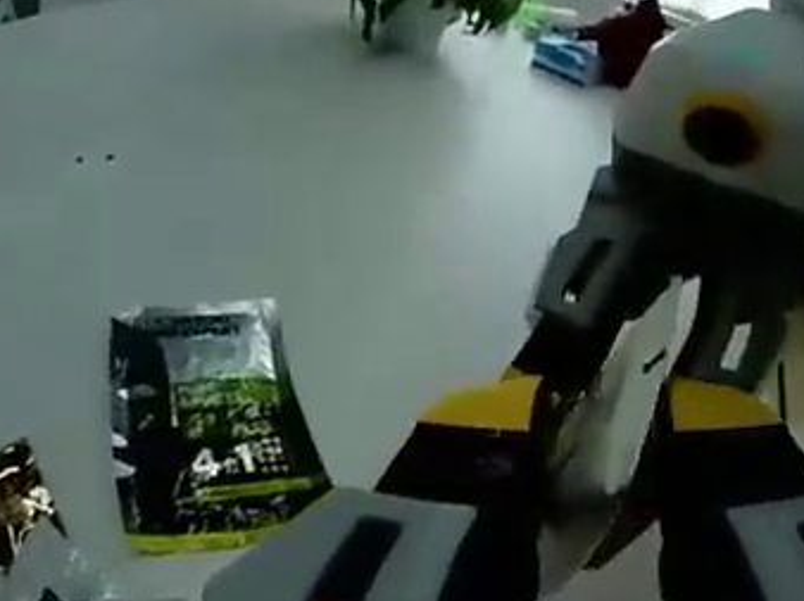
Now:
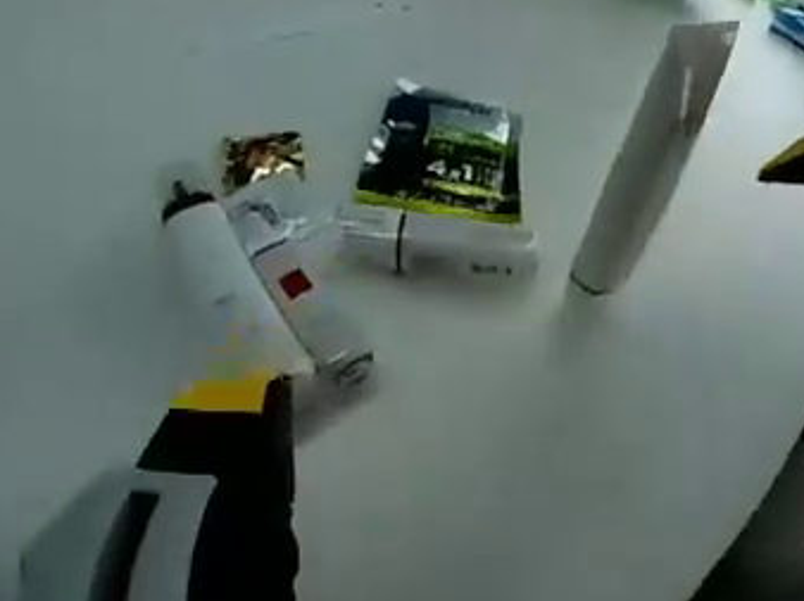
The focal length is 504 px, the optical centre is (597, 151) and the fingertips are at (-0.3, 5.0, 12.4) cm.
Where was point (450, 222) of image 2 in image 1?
[257, 555]
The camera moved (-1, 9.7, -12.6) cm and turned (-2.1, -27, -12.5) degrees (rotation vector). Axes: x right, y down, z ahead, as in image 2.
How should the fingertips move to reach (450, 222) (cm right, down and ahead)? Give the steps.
Same point in image 1: (257, 555)
Lens distortion: too large to triangulate
Depth ≈ 28.9 cm
Right of the camera ≈ -8.7 cm
Down from the camera ≈ 4.2 cm
From the fingertips = (right, down, depth) - fingertips = (-8.7, 4.2, 28.9) - (-0.3, 5.0, 12.4) = (-8.4, -0.8, 16.5) cm
If I closed now, would that point be between the fingertips? no
